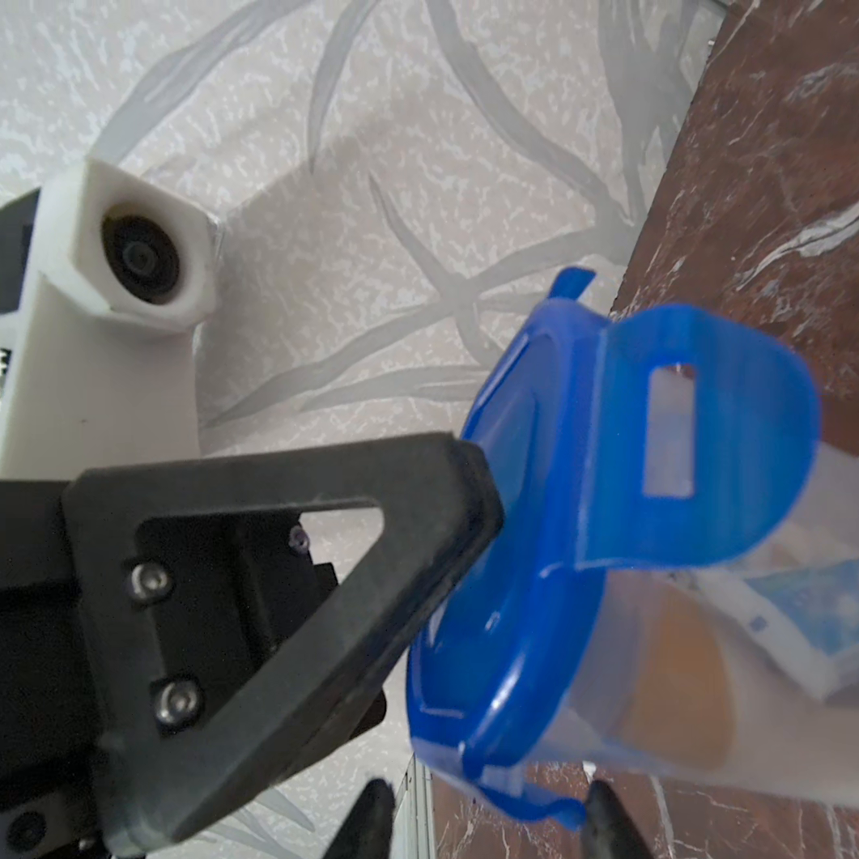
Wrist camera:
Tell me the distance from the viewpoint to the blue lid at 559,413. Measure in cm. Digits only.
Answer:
8.6
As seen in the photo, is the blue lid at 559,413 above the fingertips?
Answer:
yes
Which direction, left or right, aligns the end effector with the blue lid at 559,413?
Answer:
right
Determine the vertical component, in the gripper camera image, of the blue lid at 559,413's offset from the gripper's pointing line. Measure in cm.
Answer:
up 5.9
